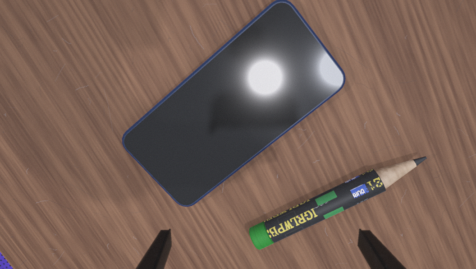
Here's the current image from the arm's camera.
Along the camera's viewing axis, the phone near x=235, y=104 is 21.4 centimeters out.
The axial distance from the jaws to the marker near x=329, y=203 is 8.1 centimeters.
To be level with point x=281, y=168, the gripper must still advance 9.7 centimeters.
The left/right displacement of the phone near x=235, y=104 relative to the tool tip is 1.3 centimeters left.
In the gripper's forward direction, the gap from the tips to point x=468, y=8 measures 9.6 centimeters.
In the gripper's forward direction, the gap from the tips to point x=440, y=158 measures 9.5 centimeters.
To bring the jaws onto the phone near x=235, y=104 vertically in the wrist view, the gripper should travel 3.8 centimeters up.
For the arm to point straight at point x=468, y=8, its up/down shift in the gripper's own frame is 9.6 centimeters up.
